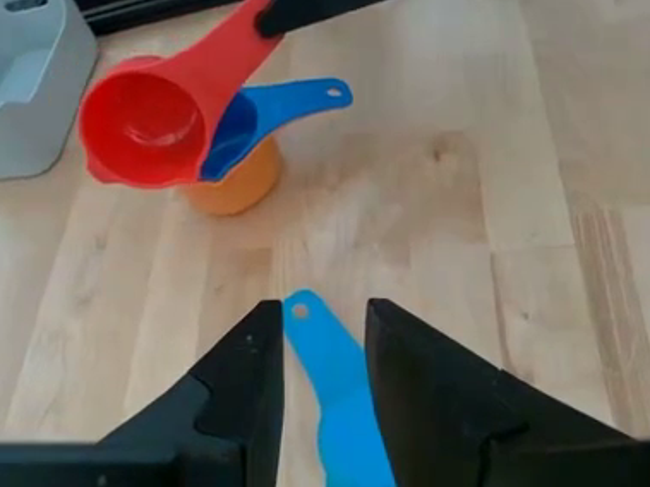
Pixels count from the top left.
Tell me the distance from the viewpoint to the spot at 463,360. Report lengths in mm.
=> 78mm
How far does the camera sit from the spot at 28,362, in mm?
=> 390mm
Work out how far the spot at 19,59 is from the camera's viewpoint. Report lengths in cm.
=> 57.7cm
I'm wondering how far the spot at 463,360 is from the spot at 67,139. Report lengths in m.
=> 0.511m
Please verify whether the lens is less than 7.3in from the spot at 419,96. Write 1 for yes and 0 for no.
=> 0
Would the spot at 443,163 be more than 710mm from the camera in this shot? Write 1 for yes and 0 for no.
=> 0
